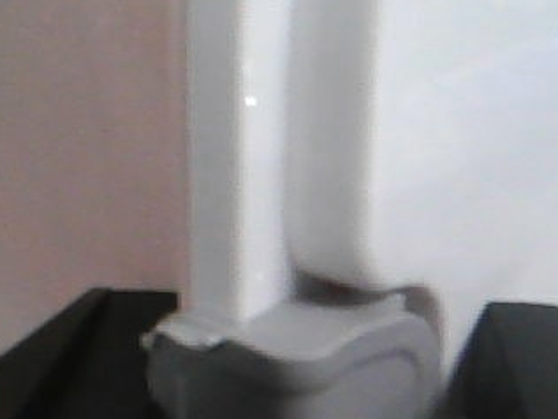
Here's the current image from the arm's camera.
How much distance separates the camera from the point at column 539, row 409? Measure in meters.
0.090 m

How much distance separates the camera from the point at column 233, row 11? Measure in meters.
0.083 m

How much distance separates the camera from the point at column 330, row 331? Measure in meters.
0.092 m

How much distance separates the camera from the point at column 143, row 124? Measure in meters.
0.098 m

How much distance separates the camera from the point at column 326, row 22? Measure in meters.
0.087 m

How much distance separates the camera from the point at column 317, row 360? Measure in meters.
0.086 m

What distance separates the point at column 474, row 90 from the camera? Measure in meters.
0.105 m

